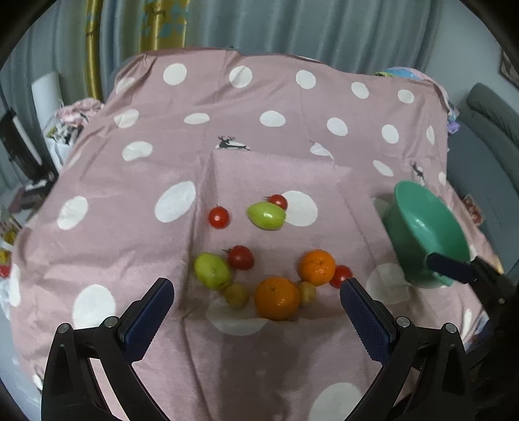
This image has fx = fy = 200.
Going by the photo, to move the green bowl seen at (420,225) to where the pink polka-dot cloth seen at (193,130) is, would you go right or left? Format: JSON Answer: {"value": "left"}
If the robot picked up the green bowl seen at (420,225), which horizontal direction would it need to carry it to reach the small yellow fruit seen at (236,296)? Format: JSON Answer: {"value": "left"}
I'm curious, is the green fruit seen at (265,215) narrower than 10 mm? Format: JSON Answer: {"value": false}
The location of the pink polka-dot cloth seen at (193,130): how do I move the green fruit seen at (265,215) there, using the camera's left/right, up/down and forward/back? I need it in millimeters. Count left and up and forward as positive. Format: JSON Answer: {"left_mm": 160, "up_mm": 204, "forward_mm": 159}
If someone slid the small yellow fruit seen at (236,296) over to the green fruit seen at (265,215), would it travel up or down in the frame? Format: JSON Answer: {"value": "up"}
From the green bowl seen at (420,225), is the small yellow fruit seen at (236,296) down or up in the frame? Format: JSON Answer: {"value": "down"}
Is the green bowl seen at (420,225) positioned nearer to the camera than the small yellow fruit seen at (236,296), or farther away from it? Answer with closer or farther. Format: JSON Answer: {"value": "farther"}
